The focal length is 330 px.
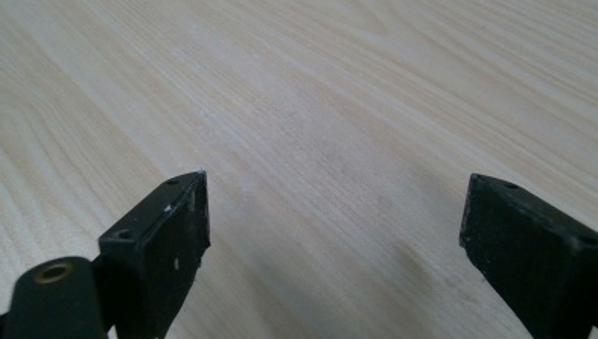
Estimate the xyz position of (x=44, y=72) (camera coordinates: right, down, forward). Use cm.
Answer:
(-12.3, -4.7, 16.0)

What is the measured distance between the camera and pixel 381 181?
135mm

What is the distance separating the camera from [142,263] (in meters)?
0.063

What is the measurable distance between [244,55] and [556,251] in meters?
0.147

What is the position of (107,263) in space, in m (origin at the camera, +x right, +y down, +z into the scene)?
(-0.036, 0.018, 0.063)

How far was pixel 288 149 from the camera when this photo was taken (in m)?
0.142

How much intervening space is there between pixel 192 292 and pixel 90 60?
12.7 cm

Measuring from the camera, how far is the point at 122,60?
163mm

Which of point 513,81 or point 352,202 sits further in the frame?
point 513,81

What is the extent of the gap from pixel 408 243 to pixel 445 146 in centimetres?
4.7

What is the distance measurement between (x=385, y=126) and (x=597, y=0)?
154mm

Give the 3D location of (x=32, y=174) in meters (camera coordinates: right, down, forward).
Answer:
(-0.110, 0.002, 0.137)

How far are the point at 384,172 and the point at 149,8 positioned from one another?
153 millimetres

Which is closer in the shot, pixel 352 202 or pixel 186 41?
pixel 352 202

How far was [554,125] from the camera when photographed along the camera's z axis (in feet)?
0.482

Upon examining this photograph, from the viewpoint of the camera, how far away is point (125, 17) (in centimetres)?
17.6

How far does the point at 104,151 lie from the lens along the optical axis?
0.141 metres

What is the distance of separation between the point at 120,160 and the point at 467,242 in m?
0.134

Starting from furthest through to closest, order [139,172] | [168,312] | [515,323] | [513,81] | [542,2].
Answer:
[542,2] → [513,81] → [139,172] → [515,323] → [168,312]

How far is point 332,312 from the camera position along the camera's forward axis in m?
0.115

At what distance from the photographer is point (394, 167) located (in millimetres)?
138

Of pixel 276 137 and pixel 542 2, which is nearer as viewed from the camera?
pixel 276 137

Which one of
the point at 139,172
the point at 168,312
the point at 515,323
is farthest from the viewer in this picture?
the point at 139,172
